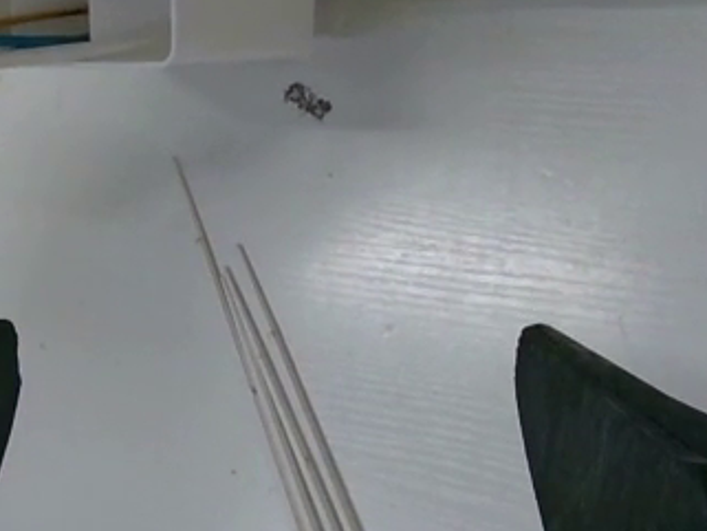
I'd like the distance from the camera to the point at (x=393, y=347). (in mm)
407 millimeters.
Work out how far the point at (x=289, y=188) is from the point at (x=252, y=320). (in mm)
70 millimeters.
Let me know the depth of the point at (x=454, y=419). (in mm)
391 millimeters.
